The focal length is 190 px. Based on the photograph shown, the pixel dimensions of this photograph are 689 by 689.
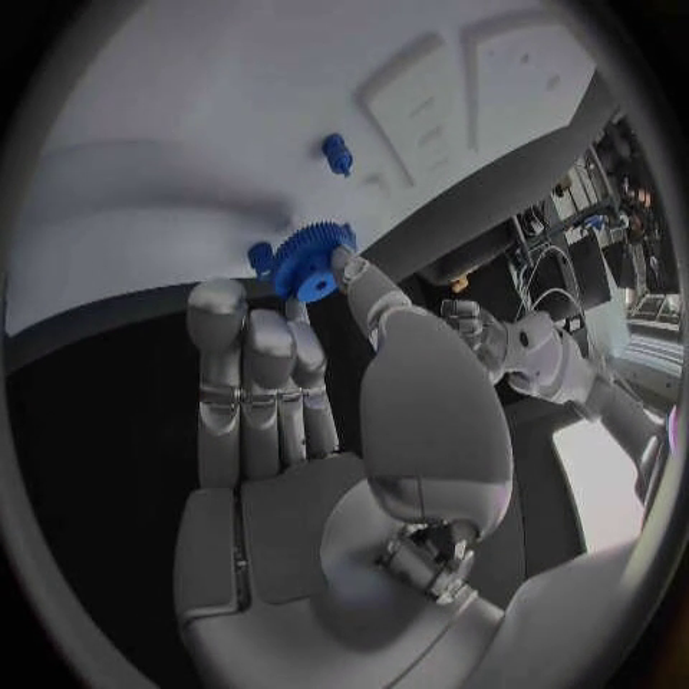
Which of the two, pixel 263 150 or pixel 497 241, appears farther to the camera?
pixel 497 241

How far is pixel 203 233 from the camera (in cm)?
10.3

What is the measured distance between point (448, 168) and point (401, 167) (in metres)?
0.06

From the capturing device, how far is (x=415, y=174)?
5.19 inches

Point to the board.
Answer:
(217, 116)

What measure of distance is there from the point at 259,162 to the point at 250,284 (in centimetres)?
14.8

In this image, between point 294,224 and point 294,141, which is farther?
point 294,224

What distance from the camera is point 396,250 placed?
350 mm

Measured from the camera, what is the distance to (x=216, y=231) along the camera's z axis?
0.11m

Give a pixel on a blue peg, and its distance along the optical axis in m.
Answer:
[336,151], 0.085 m

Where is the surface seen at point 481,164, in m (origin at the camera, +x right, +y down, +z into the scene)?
(0.155, -0.155, 0.140)

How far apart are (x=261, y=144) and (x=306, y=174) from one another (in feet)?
0.12

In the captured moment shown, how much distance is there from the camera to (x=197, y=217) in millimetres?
90

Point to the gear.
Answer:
(313, 259)

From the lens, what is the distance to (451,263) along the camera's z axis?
114.2 cm

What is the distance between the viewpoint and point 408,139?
0.10 metres

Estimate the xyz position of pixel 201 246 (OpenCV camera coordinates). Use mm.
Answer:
(-98, -56, 112)

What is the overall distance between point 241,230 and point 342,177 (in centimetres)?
7.9

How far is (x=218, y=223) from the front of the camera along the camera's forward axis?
0.343 ft

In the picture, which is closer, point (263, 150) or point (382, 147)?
point (263, 150)
